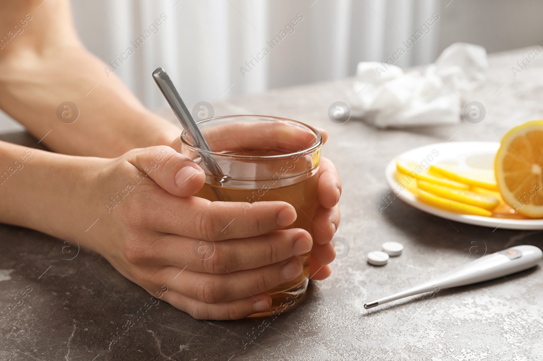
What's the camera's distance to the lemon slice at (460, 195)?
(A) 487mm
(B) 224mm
A
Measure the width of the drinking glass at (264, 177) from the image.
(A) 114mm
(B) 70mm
B
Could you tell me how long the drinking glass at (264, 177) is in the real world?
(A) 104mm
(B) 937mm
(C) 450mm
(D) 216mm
A
